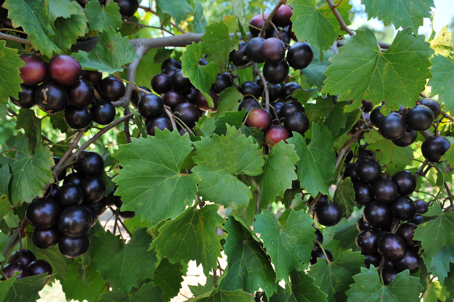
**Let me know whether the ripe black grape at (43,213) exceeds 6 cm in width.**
no

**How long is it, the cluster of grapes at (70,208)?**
8.2 cm

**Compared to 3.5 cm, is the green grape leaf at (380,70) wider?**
yes

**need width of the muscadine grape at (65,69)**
2.4 cm

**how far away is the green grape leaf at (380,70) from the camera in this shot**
28.0 cm

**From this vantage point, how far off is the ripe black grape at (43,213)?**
27.9 cm

